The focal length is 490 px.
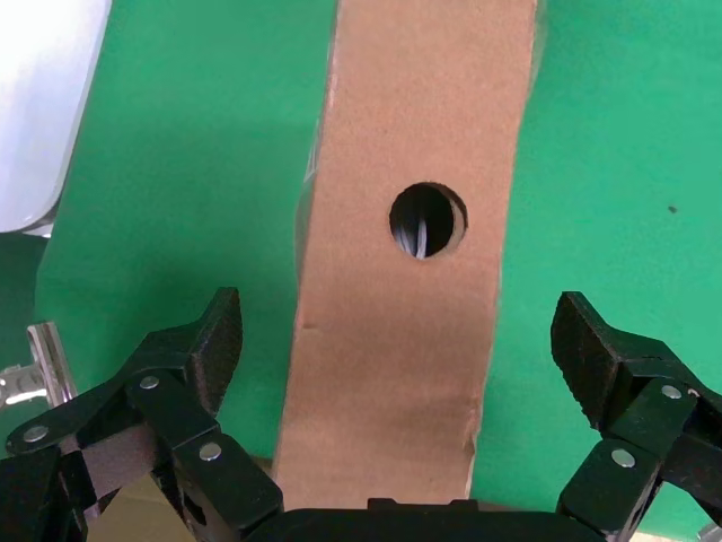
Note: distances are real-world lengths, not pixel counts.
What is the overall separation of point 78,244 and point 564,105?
407mm

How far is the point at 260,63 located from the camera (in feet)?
1.303

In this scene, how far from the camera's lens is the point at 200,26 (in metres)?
0.397

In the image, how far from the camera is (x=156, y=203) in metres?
0.393

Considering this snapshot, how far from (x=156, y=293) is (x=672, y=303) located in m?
0.418

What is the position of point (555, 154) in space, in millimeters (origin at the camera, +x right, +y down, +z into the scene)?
(158, -95, 396)

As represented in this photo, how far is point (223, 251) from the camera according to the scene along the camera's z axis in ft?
1.292

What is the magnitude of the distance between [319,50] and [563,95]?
0.660 ft

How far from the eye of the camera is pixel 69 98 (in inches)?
16.29

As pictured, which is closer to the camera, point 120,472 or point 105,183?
point 120,472

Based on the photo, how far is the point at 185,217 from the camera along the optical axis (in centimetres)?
39.3

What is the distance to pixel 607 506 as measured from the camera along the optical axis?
73mm

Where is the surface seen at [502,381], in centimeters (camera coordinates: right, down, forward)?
(11.4, 8.9, 39.3)

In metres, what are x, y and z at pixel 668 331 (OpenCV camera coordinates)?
(0.250, 0.049, 0.393)

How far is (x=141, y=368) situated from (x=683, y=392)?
0.377 ft

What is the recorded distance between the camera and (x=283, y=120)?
397 millimetres

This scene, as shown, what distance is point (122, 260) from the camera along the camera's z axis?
395 millimetres

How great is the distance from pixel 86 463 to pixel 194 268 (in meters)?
0.316

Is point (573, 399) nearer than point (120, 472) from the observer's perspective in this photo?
No

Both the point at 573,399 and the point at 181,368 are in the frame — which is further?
the point at 573,399

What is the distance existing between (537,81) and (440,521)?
0.401 meters
